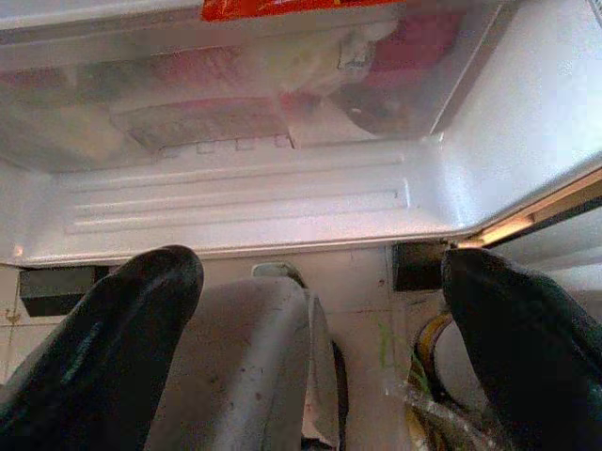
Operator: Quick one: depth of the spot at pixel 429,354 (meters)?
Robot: Somewhere near 0.461 meters.
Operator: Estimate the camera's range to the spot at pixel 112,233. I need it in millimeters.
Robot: 526 millimeters from the camera.
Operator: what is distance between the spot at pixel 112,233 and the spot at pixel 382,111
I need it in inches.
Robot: They're about 15.3 inches apart.
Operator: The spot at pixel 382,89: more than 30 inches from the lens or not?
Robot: No.
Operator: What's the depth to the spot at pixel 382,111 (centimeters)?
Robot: Somewhere near 42.5 centimeters.
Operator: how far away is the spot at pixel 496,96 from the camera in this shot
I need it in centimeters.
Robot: Roughly 36.3 centimeters.
